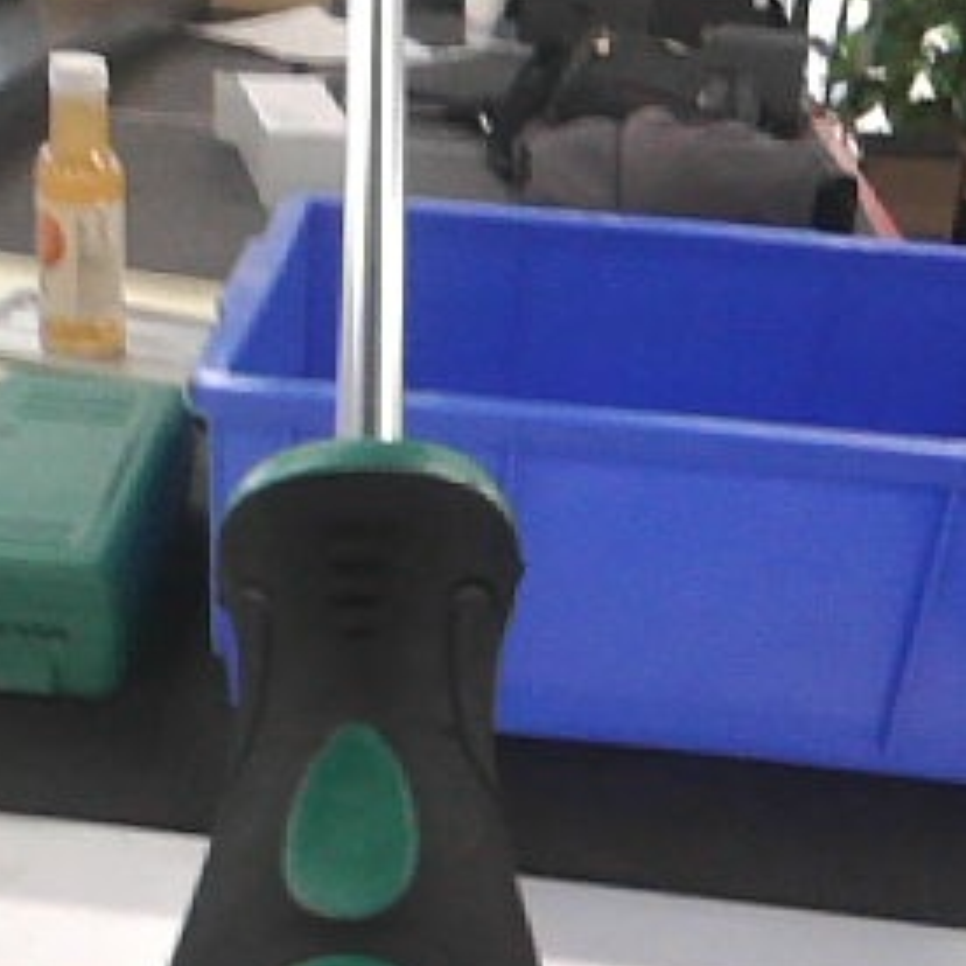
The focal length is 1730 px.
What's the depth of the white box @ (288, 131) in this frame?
~1659 millimeters

